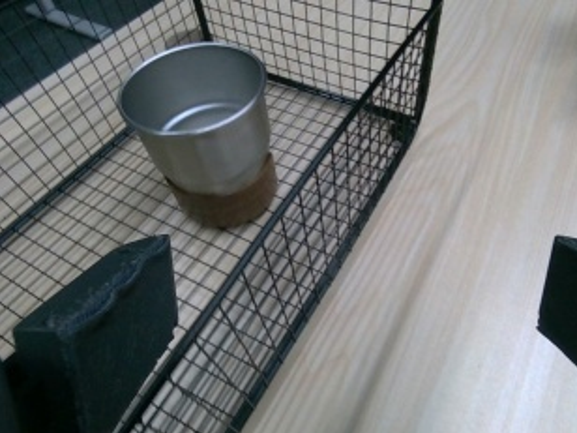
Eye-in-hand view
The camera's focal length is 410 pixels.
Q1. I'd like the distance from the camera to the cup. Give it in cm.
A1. around 25.9 centimeters

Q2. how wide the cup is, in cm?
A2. around 6.4 centimeters

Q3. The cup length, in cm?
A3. around 10.5 centimeters

